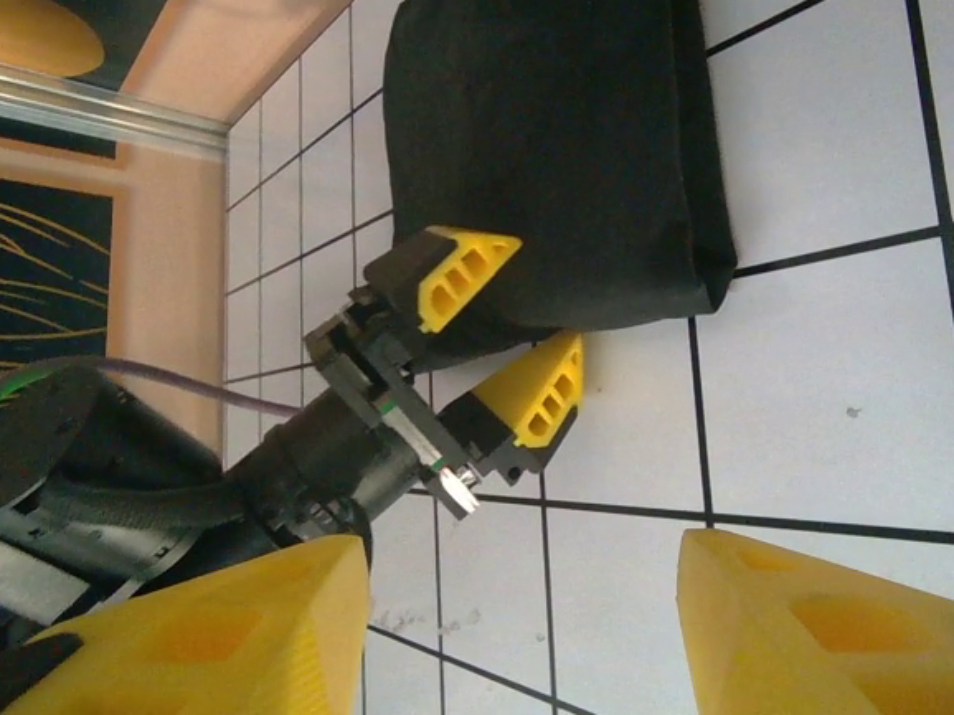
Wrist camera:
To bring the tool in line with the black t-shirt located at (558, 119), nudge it right.
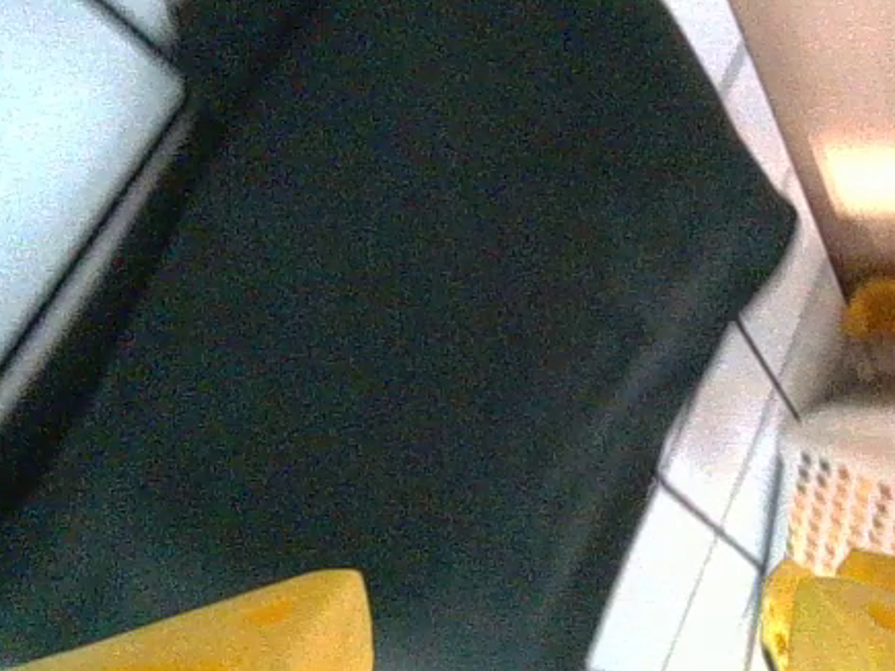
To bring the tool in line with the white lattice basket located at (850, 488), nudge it right.
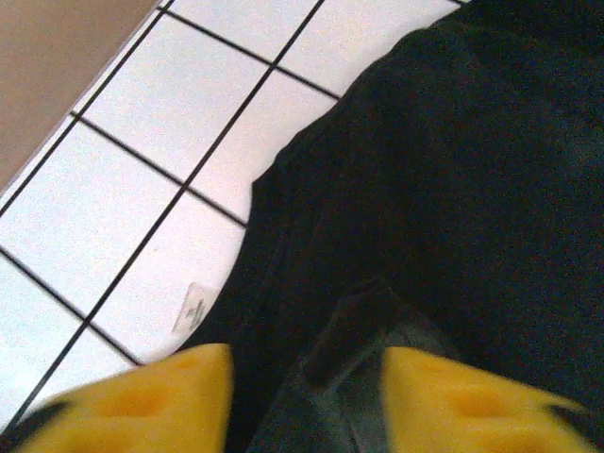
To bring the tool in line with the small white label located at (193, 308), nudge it left.
